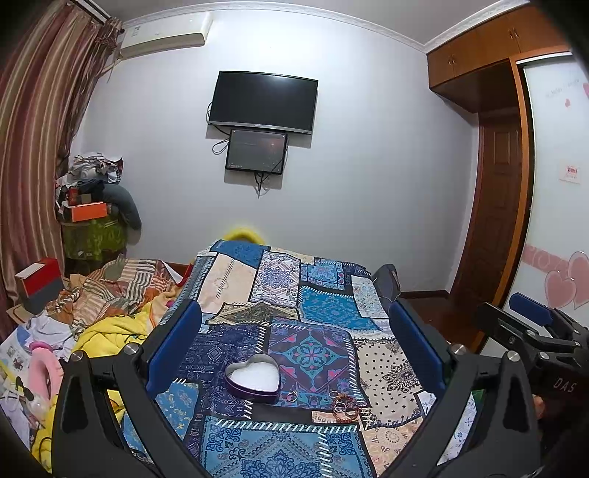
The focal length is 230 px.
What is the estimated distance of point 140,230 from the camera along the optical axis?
1.524 metres

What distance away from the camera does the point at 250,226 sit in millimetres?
1641

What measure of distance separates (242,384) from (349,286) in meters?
0.683

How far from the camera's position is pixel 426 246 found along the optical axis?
6.133 feet

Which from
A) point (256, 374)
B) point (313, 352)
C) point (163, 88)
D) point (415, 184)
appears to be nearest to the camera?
point (256, 374)

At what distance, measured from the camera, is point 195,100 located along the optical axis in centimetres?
134.6

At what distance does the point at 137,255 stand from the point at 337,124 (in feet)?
6.294

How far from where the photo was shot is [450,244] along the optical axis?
6.248ft

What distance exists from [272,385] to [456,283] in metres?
2.314

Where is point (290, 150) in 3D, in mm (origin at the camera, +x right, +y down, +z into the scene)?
(-36, -616, 1532)

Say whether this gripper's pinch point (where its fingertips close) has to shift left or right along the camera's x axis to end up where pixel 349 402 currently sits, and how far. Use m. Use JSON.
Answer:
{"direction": "right", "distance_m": 0.099}

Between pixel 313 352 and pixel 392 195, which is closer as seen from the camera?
pixel 313 352

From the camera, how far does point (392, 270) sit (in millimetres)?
1732

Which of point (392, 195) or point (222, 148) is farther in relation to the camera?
point (392, 195)

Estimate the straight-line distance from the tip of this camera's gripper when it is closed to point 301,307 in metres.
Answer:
0.644

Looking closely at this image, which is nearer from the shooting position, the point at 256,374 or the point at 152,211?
the point at 256,374

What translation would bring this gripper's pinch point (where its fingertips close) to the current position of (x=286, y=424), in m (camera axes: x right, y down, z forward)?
(-0.013, 0.253, 0.128)

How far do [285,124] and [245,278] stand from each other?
3.658 feet

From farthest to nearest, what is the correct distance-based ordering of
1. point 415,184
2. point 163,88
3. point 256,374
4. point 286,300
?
point 415,184, point 163,88, point 286,300, point 256,374

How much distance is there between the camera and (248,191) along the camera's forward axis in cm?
157.3

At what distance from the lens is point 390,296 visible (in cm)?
156.1

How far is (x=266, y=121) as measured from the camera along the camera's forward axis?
139.9 centimetres

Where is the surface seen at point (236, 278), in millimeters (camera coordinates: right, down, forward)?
(-213, 152, 792)

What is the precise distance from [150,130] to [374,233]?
1.986m

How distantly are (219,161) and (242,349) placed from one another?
1395 millimetres

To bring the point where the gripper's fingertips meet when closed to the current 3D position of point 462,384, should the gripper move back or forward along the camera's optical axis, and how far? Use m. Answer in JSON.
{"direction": "back", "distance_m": 0.085}

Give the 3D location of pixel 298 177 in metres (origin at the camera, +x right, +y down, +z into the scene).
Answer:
(0.022, -0.428, 1.588)
